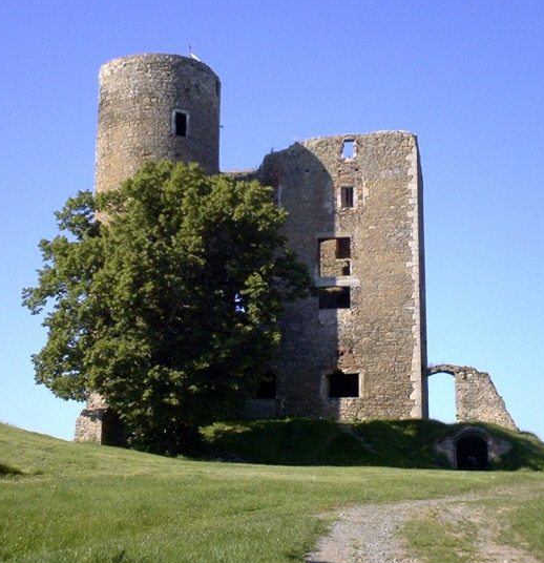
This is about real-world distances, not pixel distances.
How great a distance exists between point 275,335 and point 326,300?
824 centimetres

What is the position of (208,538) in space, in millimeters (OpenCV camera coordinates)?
(-818, 3306, 12883)

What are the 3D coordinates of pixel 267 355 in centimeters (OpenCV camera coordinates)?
(-13, 209, 2829)

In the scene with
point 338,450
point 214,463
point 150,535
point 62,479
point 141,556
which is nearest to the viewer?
point 141,556

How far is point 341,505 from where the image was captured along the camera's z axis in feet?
55.1

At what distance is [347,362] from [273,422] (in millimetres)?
3430

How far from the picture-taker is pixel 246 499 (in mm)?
16879

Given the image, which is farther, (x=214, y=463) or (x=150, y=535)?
(x=214, y=463)

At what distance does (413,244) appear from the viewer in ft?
114

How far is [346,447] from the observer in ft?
101

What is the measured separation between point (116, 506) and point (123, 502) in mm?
319

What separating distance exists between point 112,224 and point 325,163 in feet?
33.0

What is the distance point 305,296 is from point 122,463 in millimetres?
9456

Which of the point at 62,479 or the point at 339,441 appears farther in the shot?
the point at 339,441

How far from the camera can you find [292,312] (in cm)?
3546

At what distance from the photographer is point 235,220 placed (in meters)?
28.9

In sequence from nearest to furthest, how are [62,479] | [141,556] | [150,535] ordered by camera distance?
[141,556]
[150,535]
[62,479]

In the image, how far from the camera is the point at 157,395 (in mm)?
27165

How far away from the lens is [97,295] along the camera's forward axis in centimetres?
2841

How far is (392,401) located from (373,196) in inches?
292

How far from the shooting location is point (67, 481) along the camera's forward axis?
18.4 metres

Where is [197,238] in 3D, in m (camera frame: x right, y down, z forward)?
(-2.08, -1.20, 28.19)

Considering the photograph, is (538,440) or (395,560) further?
(538,440)
